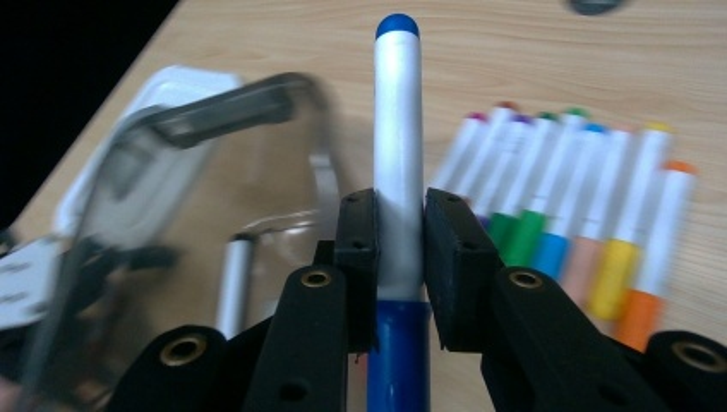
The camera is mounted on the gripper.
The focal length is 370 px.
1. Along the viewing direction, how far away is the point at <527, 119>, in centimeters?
27.4 cm
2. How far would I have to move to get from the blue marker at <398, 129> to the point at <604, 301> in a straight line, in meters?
0.180 m
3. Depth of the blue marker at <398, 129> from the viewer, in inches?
4.2 in
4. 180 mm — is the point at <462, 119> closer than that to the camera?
No
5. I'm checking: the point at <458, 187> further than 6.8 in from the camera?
Yes
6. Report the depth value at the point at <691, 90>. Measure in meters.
0.255 m
